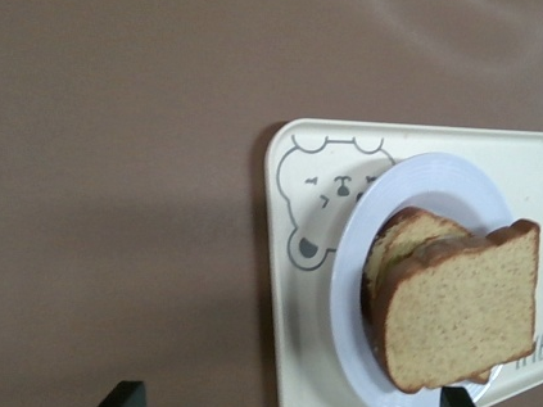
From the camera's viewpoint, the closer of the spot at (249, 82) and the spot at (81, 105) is the spot at (81, 105).
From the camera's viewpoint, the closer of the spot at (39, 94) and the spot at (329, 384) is the spot at (39, 94).
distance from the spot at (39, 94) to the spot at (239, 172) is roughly 0.128 metres
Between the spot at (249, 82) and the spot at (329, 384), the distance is 0.234 metres.
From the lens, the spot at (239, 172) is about 0.351 metres away.
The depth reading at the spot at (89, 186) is 0.306 metres.
